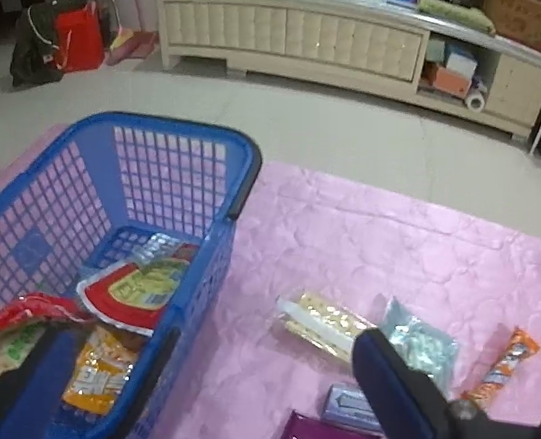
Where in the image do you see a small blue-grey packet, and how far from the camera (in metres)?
[350, 407], 0.256 metres

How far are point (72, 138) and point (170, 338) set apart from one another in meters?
0.218

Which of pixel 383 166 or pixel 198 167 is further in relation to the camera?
pixel 383 166

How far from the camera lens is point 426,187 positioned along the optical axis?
1152 millimetres

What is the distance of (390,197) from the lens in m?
0.445

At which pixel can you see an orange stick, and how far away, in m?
(501, 367), 0.272 m

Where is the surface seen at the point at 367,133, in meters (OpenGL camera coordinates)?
(0.359, 0.309, -1.322)

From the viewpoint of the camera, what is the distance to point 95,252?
354 millimetres

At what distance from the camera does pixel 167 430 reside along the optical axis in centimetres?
24.8

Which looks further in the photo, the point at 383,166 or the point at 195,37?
the point at 195,37

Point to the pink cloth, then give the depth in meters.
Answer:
(520, 253), 0.396 meters

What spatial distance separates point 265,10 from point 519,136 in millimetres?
1203

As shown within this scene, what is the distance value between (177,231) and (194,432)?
20.0cm

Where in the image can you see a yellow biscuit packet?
(323, 321)

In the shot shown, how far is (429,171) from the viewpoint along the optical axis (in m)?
1.210

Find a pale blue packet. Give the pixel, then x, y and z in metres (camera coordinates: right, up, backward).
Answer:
(421, 345), at (0.124, -0.098, -0.273)

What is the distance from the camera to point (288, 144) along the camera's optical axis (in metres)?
1.249

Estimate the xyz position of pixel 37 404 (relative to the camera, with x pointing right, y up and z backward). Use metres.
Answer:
(-0.057, -0.047, -0.073)

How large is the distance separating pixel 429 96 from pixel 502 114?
34.8cm

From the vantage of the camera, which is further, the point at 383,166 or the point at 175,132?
the point at 383,166

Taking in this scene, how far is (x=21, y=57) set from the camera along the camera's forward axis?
55.50 inches

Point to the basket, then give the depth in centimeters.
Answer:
[162,120], 30.2 centimeters

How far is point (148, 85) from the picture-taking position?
1.519 metres
